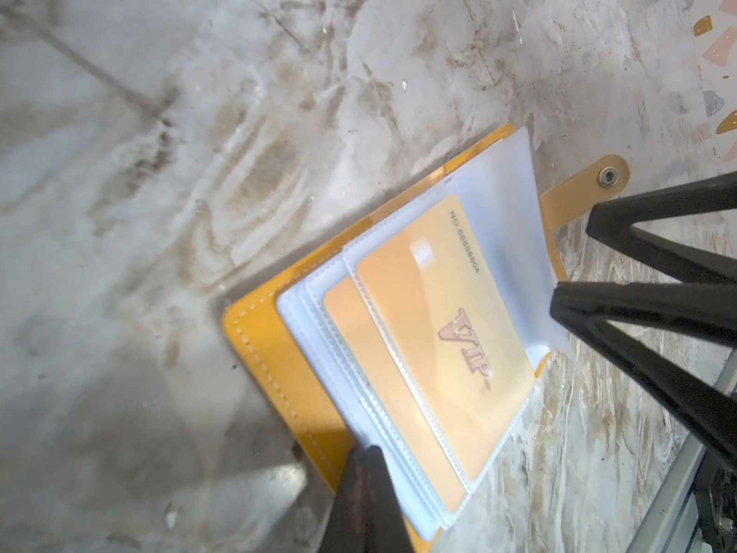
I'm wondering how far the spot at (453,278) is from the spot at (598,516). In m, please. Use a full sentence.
The distance from the spot at (598,516) to the spot at (453,278) is 0.177 meters.
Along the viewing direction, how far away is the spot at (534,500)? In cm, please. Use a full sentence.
In this image, the depth of the spot at (534,500) is roughly 14.7 centimeters.
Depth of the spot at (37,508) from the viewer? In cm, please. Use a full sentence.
Looking through the camera, the spot at (37,508) is about 6.0 centimeters away.
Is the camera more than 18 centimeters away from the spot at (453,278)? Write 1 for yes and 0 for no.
0
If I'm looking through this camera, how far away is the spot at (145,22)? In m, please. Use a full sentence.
From where the picture was taken, the spot at (145,22) is about 0.083 meters away.
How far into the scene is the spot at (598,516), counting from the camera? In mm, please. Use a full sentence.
From the viewpoint of this photo, the spot at (598,516) is 177 millimeters away.
